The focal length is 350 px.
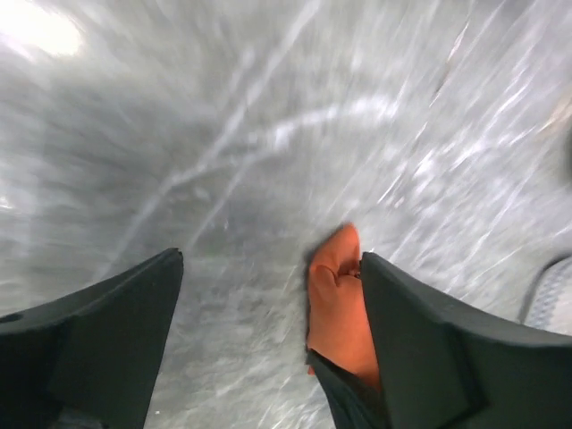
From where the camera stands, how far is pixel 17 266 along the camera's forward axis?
0.487 ft

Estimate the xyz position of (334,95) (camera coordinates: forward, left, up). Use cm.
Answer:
(20.9, -3.0, 7.3)

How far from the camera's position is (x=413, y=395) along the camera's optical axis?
0.091 m

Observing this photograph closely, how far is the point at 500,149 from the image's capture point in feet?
1.075

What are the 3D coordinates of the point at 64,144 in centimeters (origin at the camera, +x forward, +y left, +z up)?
(14.5, 9.2, 3.0)

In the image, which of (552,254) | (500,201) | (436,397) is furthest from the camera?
(552,254)

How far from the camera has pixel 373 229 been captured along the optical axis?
0.264m

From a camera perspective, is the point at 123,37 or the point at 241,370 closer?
the point at 123,37

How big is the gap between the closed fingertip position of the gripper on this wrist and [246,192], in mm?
59

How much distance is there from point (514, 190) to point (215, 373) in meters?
0.345

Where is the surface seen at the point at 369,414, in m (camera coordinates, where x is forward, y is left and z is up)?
(0.207, -0.051, -0.118)

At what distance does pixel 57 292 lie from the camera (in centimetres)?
16.0

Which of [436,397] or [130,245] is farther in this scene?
[130,245]

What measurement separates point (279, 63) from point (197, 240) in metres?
0.104

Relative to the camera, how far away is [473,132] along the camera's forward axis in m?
0.296

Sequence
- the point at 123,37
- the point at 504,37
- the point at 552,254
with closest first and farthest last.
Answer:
the point at 123,37 < the point at 504,37 < the point at 552,254

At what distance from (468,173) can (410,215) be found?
0.255ft

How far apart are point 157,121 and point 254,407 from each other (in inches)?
8.16

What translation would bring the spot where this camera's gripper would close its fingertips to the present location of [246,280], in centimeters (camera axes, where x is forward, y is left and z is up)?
(6.6, 1.8, -2.1)

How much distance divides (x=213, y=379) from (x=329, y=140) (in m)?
0.169

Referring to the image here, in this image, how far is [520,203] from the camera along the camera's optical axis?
1.254ft

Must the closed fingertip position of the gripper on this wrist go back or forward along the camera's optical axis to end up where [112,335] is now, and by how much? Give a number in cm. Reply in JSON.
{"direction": "back", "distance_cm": 5.9}

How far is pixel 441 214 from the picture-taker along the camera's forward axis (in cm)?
30.6

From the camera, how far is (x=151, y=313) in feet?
0.380

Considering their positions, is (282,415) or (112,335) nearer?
(112,335)

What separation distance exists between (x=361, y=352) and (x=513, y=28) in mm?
285

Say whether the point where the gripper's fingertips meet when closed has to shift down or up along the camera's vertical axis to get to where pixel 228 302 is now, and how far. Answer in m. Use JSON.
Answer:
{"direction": "down", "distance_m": 0.034}
